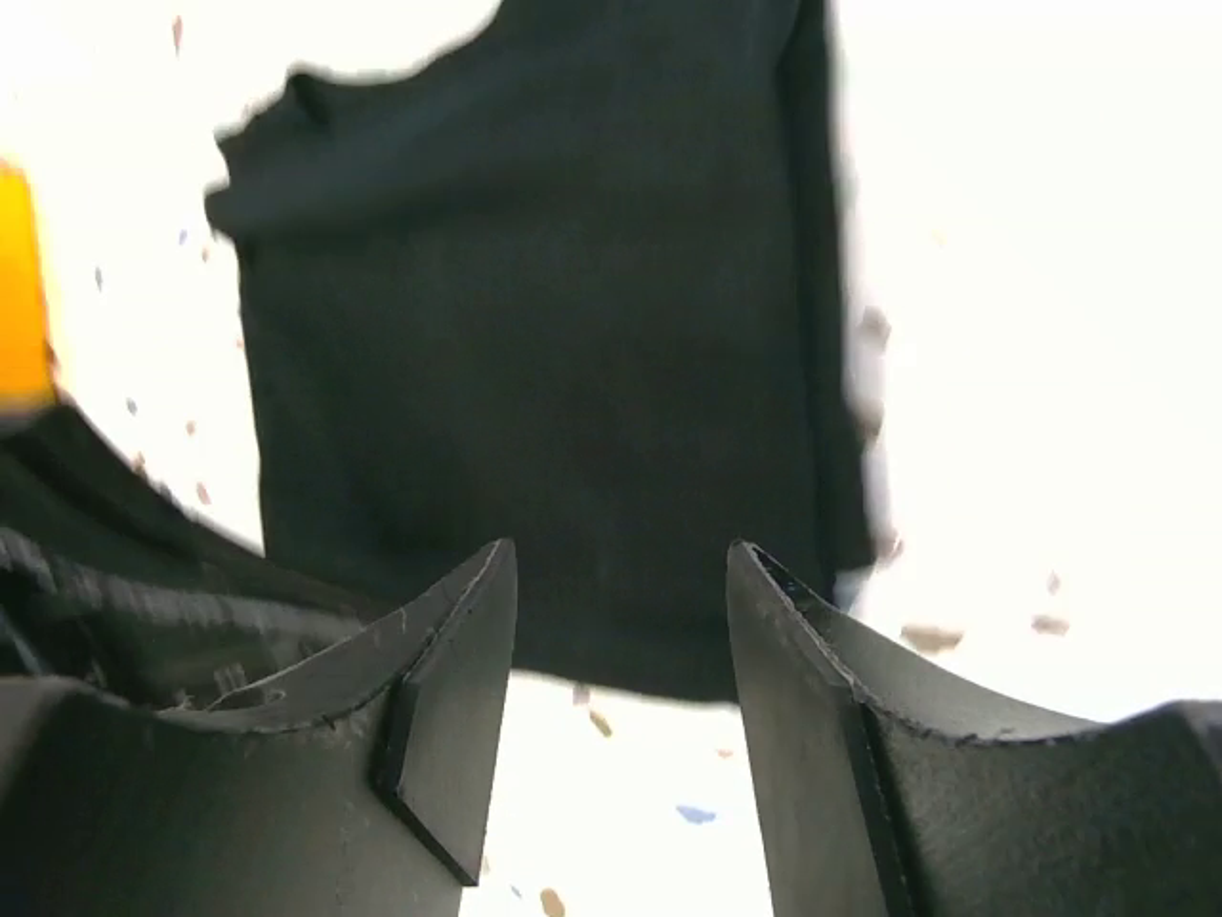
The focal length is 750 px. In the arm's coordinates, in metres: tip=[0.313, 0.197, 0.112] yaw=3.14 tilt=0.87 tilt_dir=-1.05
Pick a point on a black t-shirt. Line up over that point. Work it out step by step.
Black t-shirt: pixel (545, 306)
Going straight down, the gripper lands at: (784, 488)
Gap right in the picture ~ -0.088 m
Gap up in the picture ~ 0.058 m
Picture right, in the arm's axes = (cos(yaw), sin(yaw)) = (cos(3.14), sin(3.14)) = (-1.000, 0.002)
Picture up, in the arm's axes = (-sin(yaw), cos(yaw)) = (-0.002, -1.000)
Move = gap right * picture right + gap up * picture up = -0.088 * (-1.000, 0.002) + 0.058 * (-0.002, -1.000) = (0.088, -0.058) m
Target = tip + move = (0.313, 0.197) + (0.088, -0.058) = (0.401, 0.139) m
Distance to move = sqrt(0.088**2 + (-0.058)**2) = 0.105 m
Lined up already (within 0.02 m)? 0.105 >= 0.02, so no
